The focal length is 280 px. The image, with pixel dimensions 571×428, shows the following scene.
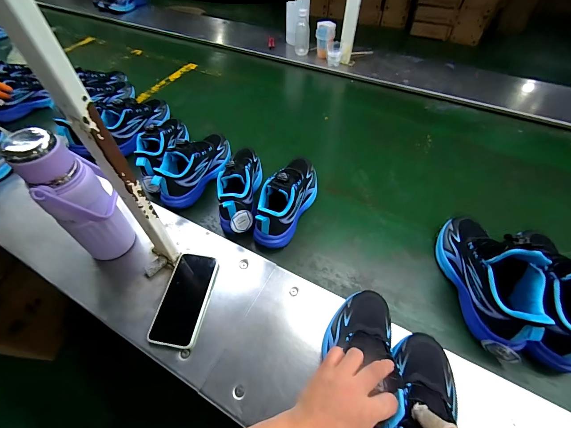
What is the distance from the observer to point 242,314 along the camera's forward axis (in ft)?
1.595

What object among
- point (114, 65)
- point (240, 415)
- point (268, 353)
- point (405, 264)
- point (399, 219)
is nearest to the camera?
point (240, 415)

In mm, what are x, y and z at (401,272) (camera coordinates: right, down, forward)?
(228, 115, 562)

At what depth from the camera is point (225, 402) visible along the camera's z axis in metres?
0.411

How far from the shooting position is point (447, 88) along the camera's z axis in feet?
2.942

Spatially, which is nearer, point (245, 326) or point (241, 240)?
point (245, 326)

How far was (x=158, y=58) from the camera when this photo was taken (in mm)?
1134

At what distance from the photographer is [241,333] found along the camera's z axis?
46.7 cm

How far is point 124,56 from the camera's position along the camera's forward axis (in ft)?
3.718

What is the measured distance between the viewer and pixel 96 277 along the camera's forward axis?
536 millimetres

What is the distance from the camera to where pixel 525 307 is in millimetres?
454

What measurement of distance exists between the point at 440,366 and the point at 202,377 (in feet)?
1.126

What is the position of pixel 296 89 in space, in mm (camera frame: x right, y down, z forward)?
(46, -533, 1194)

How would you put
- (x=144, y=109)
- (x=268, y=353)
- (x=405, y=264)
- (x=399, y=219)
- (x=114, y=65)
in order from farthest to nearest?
(x=114, y=65)
(x=144, y=109)
(x=399, y=219)
(x=405, y=264)
(x=268, y=353)

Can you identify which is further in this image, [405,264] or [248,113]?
[248,113]

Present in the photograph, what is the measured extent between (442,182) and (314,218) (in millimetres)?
346

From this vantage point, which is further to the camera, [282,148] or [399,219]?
[282,148]

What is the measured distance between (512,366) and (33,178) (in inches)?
30.59

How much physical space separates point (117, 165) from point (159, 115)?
54.3cm

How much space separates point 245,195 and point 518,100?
1.105 meters

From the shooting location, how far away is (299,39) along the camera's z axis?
103.3cm

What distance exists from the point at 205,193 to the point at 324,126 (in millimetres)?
739

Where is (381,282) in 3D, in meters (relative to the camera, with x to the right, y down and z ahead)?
(0.183, 0.132, 0.546)
